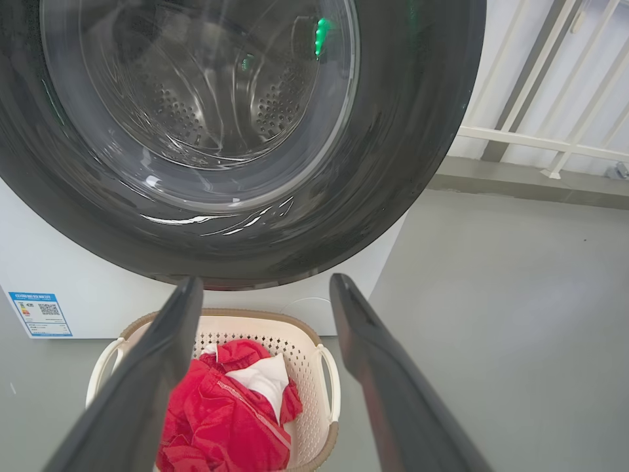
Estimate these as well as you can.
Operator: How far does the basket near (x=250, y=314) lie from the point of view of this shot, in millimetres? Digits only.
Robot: 485
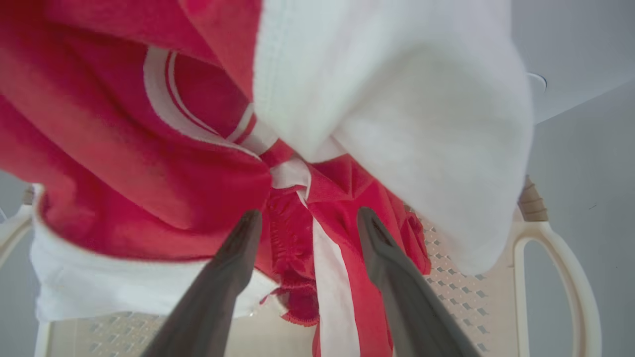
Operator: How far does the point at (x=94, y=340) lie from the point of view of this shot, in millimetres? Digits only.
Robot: 160
